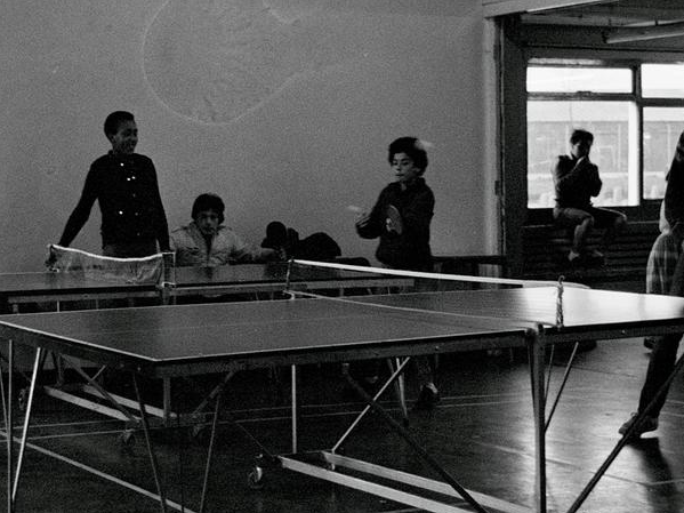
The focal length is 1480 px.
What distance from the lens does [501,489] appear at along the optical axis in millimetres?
5827

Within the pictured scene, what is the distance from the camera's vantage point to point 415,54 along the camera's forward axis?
10.4 meters

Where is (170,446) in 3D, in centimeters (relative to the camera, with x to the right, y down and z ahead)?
(-79, 87, 677)

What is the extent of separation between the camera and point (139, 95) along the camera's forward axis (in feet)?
30.8

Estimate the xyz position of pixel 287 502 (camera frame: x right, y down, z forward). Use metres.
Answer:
(-0.21, 0.92, 5.55)

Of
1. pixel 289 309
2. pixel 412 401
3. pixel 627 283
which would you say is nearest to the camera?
pixel 289 309

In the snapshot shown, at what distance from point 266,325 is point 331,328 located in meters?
0.26

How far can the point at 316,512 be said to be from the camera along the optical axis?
539 centimetres

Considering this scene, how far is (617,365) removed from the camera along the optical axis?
9.64 meters

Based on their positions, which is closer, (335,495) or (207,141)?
(335,495)

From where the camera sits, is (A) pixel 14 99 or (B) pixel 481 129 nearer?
(A) pixel 14 99

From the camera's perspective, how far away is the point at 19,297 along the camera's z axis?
627cm

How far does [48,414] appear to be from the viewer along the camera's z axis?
25.2 ft

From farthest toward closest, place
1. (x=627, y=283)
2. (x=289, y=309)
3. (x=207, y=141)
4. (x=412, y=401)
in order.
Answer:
(x=627, y=283) > (x=207, y=141) > (x=412, y=401) > (x=289, y=309)

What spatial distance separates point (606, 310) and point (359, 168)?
5364 millimetres

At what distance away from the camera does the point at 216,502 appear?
554 centimetres

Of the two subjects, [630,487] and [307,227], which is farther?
[307,227]

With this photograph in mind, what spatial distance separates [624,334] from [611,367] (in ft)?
16.7

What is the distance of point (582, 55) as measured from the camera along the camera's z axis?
1350cm

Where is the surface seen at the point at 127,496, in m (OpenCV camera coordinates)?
(-0.82, 0.92, 5.66)

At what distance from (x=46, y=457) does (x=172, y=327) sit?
78.2 inches

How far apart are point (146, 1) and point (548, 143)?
539cm

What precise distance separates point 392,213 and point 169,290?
1.62 metres
